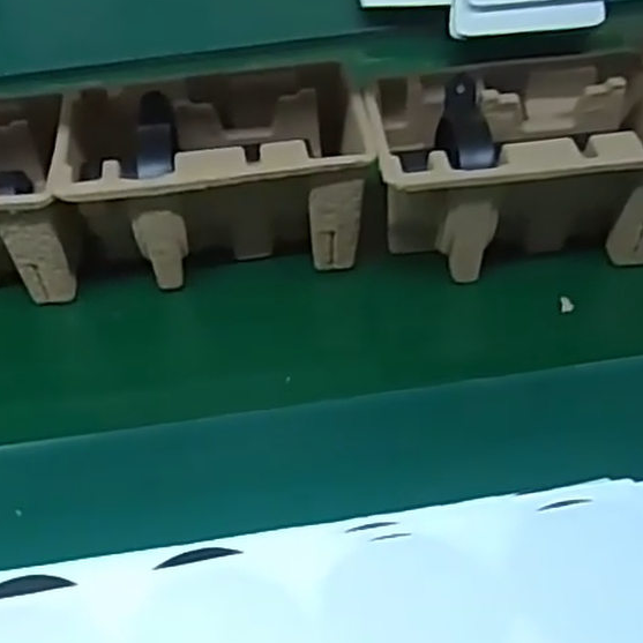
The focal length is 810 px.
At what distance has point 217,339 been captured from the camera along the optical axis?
0.684m

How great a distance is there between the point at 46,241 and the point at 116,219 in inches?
2.11

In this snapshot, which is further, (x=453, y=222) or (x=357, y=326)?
(x=357, y=326)

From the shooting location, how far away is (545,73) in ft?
2.175

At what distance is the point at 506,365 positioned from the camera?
0.670m

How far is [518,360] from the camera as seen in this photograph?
0.667 meters

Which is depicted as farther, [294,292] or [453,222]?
[294,292]

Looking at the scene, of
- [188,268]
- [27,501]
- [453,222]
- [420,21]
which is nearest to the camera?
[27,501]

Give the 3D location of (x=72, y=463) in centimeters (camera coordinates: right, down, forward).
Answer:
(-15.9, 9.1, 50.8)

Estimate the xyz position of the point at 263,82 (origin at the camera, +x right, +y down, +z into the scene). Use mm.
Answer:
(-48, -193, 675)

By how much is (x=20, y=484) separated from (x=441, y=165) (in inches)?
13.67

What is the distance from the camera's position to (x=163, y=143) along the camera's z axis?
1.991ft

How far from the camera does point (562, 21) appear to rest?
86.5 centimetres

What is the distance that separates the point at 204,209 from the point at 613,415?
13.51 inches

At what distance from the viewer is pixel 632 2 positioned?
3.545 feet

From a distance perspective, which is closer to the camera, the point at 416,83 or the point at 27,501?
the point at 27,501

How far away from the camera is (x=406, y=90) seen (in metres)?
0.642

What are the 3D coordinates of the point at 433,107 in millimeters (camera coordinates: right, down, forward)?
(86, -164, 644)

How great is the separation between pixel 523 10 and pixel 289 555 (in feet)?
2.193

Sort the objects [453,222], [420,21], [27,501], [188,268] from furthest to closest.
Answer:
1. [420,21]
2. [188,268]
3. [453,222]
4. [27,501]

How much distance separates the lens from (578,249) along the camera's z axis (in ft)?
2.146

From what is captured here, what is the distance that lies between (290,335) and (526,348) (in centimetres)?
19.6

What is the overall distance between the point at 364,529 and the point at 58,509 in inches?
7.73
